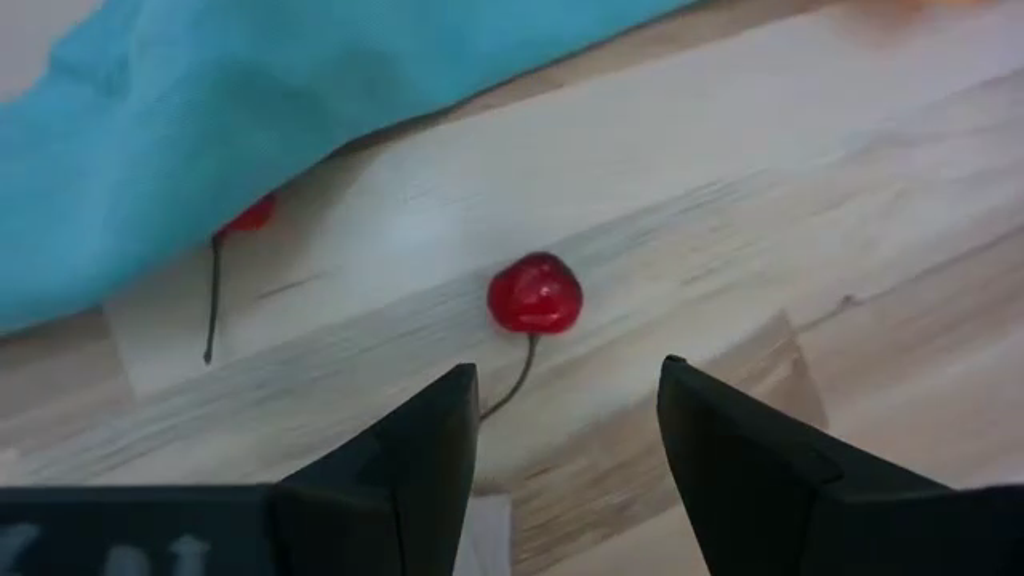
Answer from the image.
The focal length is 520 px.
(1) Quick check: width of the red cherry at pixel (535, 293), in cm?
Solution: 2.7 centimeters.
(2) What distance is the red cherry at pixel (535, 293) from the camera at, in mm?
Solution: 145 millimeters.
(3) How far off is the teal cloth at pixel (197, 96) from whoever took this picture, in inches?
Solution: 4.2 inches.
